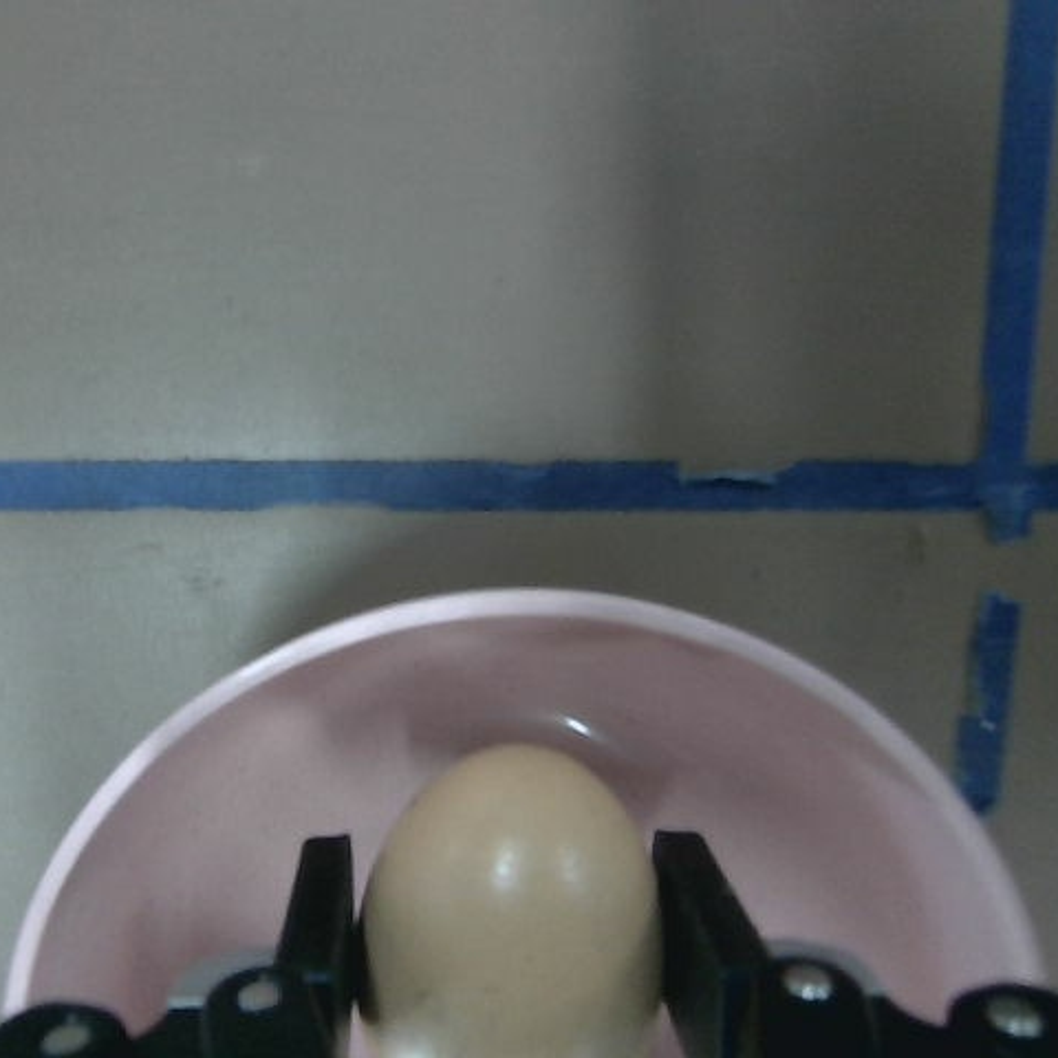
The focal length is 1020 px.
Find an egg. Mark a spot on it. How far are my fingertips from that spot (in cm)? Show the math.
Where the fingertips would meet: at (499, 898), depth ≈ 16.0 cm
Egg: at (510, 909), depth ≈ 13.3 cm
Forward = object depth − fingertip depth = 13.3 − 16.0 = -2.7 cm
Right of the fingertips ≈ -0.1 cm
Down from the fingertips ≈ -0.9 cm
Distance = √(forward² + right² + down²) = √((-2.7)² + (-0.1)² + (-0.9)²) = 2.8 cm
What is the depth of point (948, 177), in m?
0.19
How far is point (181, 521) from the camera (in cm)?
20.4
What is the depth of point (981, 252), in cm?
19.1
